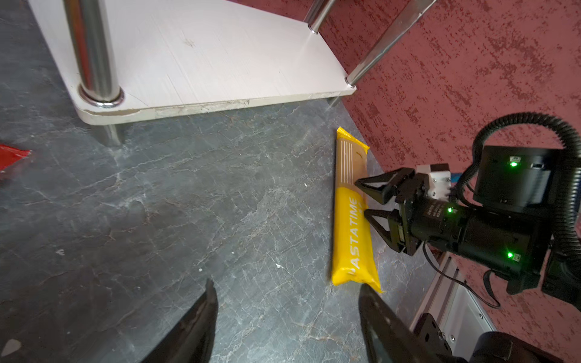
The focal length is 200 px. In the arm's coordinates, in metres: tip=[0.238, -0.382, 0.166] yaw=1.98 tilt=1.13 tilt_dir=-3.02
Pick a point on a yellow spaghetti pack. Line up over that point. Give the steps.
Yellow spaghetti pack: at (354, 263)
Spot straight below the gripper: (205, 312)
Gap right in the image: about 0.189 m
Gap up in the image: about 0.058 m
Image right, in the arm's axes = (cos(yaw), sin(yaw)) = (cos(1.98), sin(1.98)) = (-0.398, 0.917)
Image up, in the arm's axes = (-sin(yaw), cos(yaw)) = (-0.917, -0.398)
Move = gap right * image right + gap up * image up = 0.189 * (-0.398, 0.917) + 0.058 * (-0.917, -0.398) = (-0.128, 0.150) m
New position = tip + move = (0.238, -0.382) + (-0.128, 0.150) = (0.110, -0.232) m
Length of the move = sqrt((-0.128)^2 + 0.150^2) = 0.197 m
Already lined up (within 0.02 m)? 0.197 >= 0.02, so no
